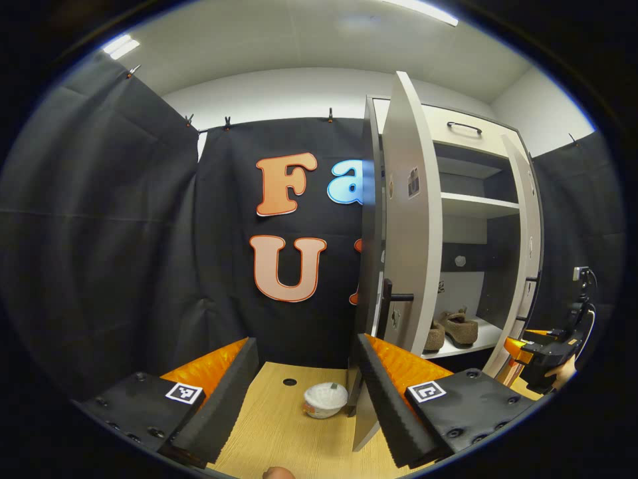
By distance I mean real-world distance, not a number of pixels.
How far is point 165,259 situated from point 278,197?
0.536m

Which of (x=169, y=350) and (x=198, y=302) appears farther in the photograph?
(x=198, y=302)

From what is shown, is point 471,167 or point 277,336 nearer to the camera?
point 471,167

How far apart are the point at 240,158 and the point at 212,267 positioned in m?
0.585

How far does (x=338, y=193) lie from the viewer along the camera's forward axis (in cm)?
82.6

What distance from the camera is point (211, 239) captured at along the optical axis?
0.844 meters

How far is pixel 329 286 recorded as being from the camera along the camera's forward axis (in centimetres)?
79.2

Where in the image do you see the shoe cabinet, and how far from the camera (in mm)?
[472,199], 423 mm

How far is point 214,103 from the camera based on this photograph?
1.022 meters

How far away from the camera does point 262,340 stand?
0.804 metres

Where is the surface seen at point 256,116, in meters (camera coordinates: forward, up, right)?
(0.997, 0.813, -0.344)

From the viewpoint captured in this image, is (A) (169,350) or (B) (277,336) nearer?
(A) (169,350)

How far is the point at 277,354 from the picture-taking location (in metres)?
0.800

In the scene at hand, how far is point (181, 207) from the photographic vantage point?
2.509 feet

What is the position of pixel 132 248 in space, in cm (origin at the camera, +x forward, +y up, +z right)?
(49.4, -3.0, -60.5)

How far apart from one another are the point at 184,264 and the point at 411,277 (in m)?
0.829

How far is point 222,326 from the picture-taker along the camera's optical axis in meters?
0.784

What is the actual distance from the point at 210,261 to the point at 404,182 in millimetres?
828
